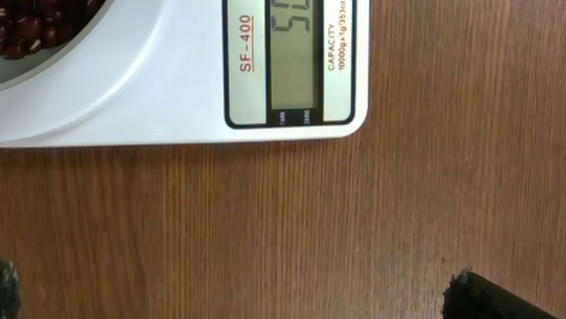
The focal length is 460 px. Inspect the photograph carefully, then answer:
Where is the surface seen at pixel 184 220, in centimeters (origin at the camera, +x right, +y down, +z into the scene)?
(-4.6, 2.8, 21.5)

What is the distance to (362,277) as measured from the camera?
0.232 m

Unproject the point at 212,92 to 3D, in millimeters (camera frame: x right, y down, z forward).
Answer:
(-29, -27, 183)

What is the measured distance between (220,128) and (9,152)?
0.326ft

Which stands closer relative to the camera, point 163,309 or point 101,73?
point 101,73

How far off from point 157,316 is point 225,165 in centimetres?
8.1

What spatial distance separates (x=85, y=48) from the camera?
0.505ft

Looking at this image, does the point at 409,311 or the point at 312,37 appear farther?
the point at 409,311

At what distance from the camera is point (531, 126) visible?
23.1cm

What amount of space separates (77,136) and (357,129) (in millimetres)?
124

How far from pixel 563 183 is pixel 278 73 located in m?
0.156

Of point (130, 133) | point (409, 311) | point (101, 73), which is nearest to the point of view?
point (101, 73)

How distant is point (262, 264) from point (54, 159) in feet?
0.357

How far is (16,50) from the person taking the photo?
14.6cm

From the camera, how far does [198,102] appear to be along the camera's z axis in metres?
0.182

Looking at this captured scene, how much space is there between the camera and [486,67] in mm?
222

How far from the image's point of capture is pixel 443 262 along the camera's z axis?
0.237m

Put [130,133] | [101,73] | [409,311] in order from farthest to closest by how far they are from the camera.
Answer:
1. [409,311]
2. [130,133]
3. [101,73]

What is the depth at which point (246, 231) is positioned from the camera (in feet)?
0.722

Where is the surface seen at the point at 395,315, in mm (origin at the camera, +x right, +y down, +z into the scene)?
(55, 77, 239)

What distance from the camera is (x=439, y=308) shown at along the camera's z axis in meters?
0.241

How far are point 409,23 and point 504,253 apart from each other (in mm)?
123

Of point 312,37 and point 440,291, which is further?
point 440,291
